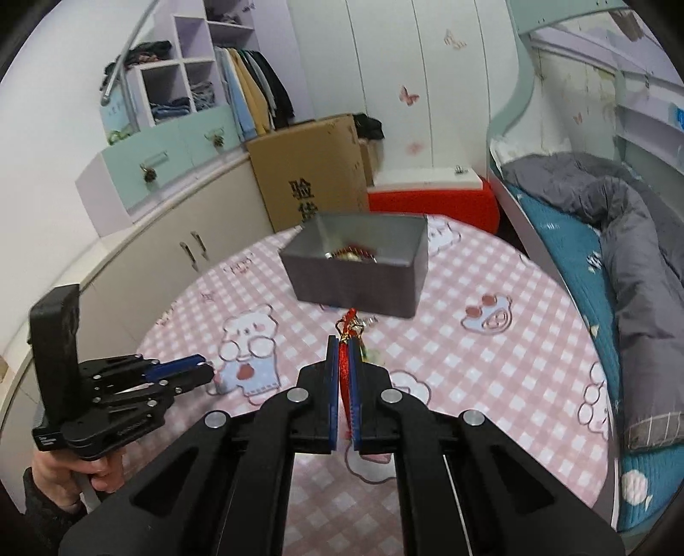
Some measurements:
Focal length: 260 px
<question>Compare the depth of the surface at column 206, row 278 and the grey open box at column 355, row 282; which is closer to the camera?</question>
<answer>the grey open box at column 355, row 282</answer>
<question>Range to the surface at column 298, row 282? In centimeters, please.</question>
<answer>29.2 cm</answer>
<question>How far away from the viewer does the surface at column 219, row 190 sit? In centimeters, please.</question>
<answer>94.8 cm</answer>
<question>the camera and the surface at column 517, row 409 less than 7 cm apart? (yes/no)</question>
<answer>no</answer>
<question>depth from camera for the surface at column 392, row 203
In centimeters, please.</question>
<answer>143.6 cm</answer>
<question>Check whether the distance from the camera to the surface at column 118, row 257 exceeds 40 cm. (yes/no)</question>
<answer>yes</answer>
